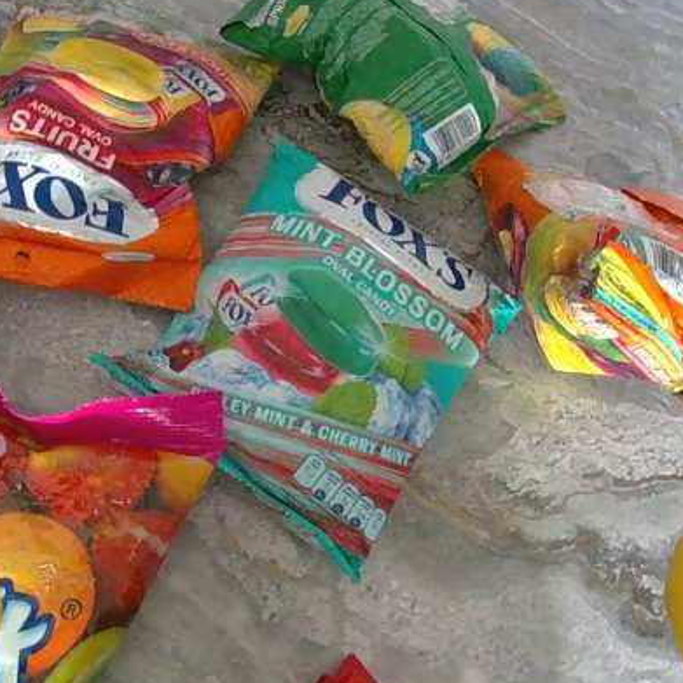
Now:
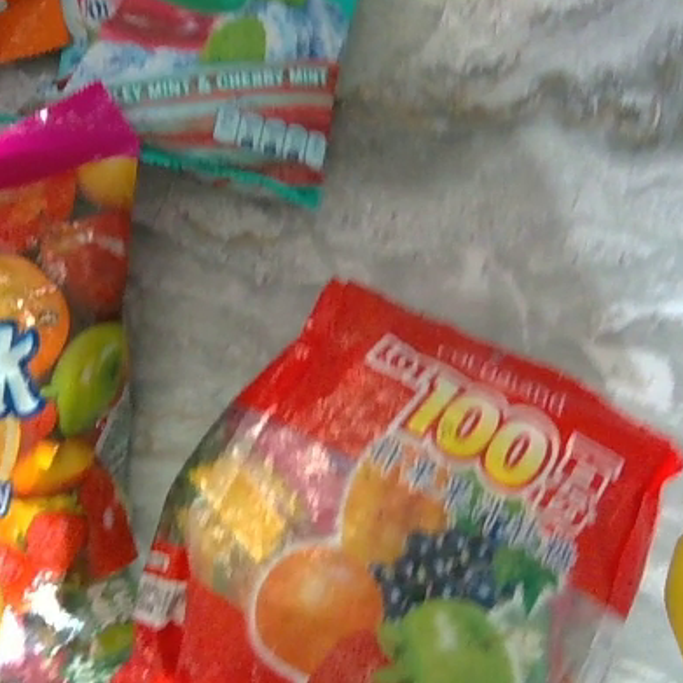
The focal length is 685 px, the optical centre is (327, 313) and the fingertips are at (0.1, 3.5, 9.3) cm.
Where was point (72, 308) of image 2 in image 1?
[97, 606]
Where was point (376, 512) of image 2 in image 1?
out of view
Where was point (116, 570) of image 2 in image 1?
out of view
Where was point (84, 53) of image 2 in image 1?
[206, 339]
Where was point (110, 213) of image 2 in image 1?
[170, 512]
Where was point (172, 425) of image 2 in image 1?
out of view
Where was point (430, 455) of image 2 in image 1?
out of view
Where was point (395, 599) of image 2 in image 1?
out of view
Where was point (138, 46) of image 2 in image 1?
[265, 370]
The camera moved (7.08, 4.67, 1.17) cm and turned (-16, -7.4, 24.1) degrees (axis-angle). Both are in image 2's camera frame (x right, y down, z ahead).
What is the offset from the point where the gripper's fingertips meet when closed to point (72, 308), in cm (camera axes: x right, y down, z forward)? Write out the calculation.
In image 1: (97, 606)
Lens distortion: small
Without the rotation = (97, 606) rotated by (16, 7.4, -24.1) degrees = (291, 442)
Parallax in x = 291 - 72 = 219 px
Pixels from centre = 291 - 327 = -36 px
Depth = (focal length · move right - pixels from centre · move ahead) / parallax = (685 · 7.08 - (-36) · 1.17) / 219 = (4849.8 - (-42.12)) / 219 = 4891.92 / 219 = 22.3 cm
Right of the camera = (x - centre x) · depth / focal length = (72 - 327) · 22.3 / 685 = -8.3 cm
Down from the camera = (y - centre y) · depth / focal length = (308 - 313) · 22.3 / 685 = -0.2 cm
Offset = (right, down, depth) - fingertips = (-8.3, -0.2, 22.3) - (0.1, 3.5, 9.3) = (-8.4, -3.7, 13.0) cm
Between the fingers? no
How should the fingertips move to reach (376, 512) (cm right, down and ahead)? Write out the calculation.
In image 1: out of view, so can't triangulate
Depth ≈ 18.9 cm
Right of the camera = (x - centre x) · depth / focal length = (376 - 327) · 18.9 / 685 = 1.4 cm
Down from the camera = (y - centre y) · depth / focal length = (512 - 313) · 18.9 / 685 = 5.5 cm
Offset = (right, down, depth) - fingertips = (1.4, 5.5, 18.9) - (0.1, 3.5, 9.3) = (1.3, 2.0, 9.6) cm
Between the fingers? no
